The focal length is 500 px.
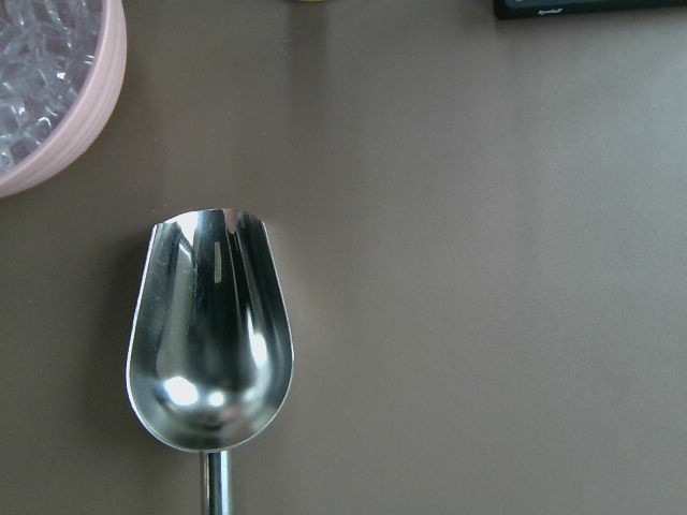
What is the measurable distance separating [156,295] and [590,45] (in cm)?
32.6

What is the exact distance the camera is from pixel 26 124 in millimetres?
277

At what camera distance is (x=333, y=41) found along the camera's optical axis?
1.077 feet

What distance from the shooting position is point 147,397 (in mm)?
288

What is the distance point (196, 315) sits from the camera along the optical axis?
30.0 cm

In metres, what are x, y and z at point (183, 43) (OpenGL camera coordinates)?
(-0.106, 0.140, -0.326)

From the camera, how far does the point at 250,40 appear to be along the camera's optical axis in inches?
12.87

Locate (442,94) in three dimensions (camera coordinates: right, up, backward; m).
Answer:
(0.065, 0.107, -0.330)

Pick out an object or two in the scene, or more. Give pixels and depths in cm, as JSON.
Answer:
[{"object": "steel scoop", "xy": [209, 323], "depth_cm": 30.0}]

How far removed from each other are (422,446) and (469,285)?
0.362ft

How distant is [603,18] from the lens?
0.33m

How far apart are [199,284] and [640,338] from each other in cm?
29.1

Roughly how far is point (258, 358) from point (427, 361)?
11.1 cm

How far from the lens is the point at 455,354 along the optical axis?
328 millimetres

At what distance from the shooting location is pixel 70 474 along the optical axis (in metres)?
0.32
